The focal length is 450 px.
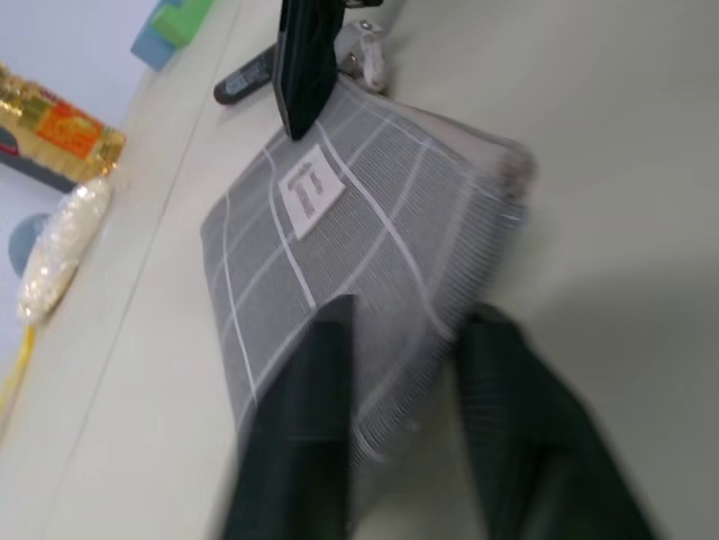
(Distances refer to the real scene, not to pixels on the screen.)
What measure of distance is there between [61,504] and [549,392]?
0.31 m

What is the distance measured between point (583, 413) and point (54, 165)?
2.359 feet

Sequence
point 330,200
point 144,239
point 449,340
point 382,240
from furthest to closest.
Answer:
point 144,239 > point 330,200 > point 382,240 > point 449,340

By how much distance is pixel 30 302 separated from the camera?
48.5 centimetres

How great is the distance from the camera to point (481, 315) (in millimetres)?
85

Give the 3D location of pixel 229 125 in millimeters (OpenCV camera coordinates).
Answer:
(-101, -115, 346)

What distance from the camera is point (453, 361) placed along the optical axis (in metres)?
0.09

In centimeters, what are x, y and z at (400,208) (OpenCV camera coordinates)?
(1.1, -1.7, 12.1)

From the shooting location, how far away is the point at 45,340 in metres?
0.48

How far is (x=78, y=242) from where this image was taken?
502 mm

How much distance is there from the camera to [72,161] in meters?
0.60

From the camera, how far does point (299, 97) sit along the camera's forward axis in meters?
0.19

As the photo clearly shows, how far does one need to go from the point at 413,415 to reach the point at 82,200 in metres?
0.55

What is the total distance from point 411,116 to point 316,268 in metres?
0.06

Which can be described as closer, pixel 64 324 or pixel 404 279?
pixel 404 279

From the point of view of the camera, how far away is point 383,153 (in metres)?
0.14

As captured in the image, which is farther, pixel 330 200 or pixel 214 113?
pixel 214 113

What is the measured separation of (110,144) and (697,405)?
712 mm

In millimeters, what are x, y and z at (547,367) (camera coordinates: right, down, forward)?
(33, 17, 78)

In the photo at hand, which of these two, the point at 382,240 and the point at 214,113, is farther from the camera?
the point at 214,113

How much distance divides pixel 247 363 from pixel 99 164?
0.60m

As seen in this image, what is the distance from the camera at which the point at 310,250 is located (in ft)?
0.49

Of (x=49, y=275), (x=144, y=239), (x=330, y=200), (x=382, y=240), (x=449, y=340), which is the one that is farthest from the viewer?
(x=49, y=275)
